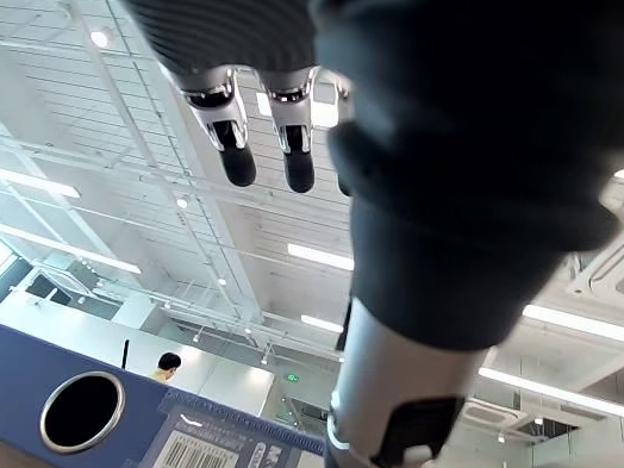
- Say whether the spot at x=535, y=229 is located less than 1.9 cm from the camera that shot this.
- no
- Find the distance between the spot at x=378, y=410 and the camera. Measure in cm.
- 6.6 cm
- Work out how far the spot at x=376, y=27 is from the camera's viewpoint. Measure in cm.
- 4.0 cm
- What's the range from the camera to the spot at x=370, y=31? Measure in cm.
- 4.0 cm
